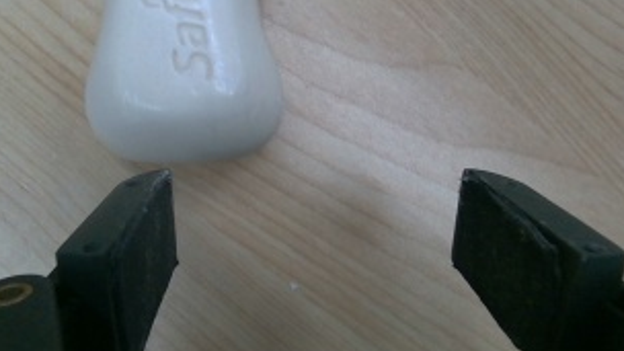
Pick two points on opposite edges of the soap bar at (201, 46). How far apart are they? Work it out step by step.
Real size ~ 4.1 cm
Edges: (97, 46), (267, 46)
Size in pixels = 267 - 97 = 170 px
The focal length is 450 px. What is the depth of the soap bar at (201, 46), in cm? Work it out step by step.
Distance = focal length * real size / size in pixels = 450 * 4.1 / 170 = 10.9 cm
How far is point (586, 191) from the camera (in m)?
0.138
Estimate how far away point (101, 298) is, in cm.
6.7
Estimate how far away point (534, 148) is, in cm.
13.7
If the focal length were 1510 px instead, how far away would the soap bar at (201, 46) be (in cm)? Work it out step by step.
Distance = focal length * real size / size in pixels = 1510 * 4.1 / 170 = 36.4 cm
